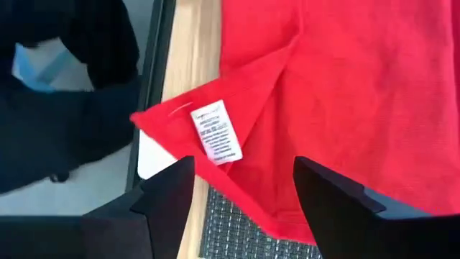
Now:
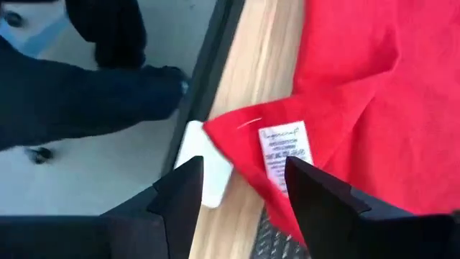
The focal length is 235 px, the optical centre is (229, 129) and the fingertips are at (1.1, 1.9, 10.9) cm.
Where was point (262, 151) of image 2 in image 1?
[196, 130]
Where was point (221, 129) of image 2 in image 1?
[155, 118]
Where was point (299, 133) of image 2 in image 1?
[220, 110]
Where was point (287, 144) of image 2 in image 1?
[213, 121]
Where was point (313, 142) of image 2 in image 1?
[232, 115]
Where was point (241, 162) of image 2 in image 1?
[177, 142]
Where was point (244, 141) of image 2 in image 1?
[179, 124]
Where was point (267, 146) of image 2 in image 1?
[199, 125]
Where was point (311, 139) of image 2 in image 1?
[230, 113]
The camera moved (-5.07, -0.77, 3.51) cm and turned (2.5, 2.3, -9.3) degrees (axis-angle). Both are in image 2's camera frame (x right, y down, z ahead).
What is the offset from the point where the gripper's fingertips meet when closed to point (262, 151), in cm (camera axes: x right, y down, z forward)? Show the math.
Match in image 1: (196, 130)
Lens distortion: small
With the camera's turn undone = (196, 130) rotated by (-2.5, -2.3, 9.3) degrees = (186, 134)
Disparity in x = 186 - 262 = -76 px
Pixels from centre = 186 - 229 = -43 px
Depth = (focal length * move right - pixels from centre * move ahead) / disparity = (235 * (-5.07) - (-43) * 3.51) / (-76) = (-1191.45 - (-150.93)) / (-76) = -1040.52 / (-76) = 13.7 cm
Right of the camera = (x - centre x) * depth / focal length = (262 - 229) * 13.7 / 235 = 1.9 cm
Down from the camera = (y - centre y) * depth / focal length = (151 - 129) * 13.7 / 235 = 1.3 cm
From the fingertips = (right, down, depth) - fingertips = (1.9, 1.3, 13.7) - (1.1, 1.9, 10.9) = (0.8, -0.6, 2.8) cm
Would the fingertips close on that exact spot? no
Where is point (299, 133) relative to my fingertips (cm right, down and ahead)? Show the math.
Match in image 1: (220, 110)
Lens distortion: small
With the camera's turn undone = (220, 110) rotated by (-2.5, -2.3, 9.3) degrees = (213, 118)
Disparity in x = 213 - 299 = -86 px
Pixels from centre = 213 - 229 = -16 px
Depth = (focal length * move right - pixels from centre * move ahead) / disparity = (235 * (-5.07) - (-16) * 3.51) / (-86) = (-1191.45 - (-56.16)) / (-86) = -1135.29 / (-86) = 13.2 cm
Right of the camera = (x - centre x) * depth / focal length = (299 - 229) * 13.2 / 235 = 3.9 cm
Down from the camera = (y - centre y) * depth / focal length = (133 - 129) * 13.2 / 235 = 0.2 cm
From the fingertips = (right, down, depth) - fingertips = (3.9, 0.2, 13.2) - (1.1, 1.9, 10.9) = (2.8, -1.7, 2.3) cm
Would the fingertips close on that exact spot? no
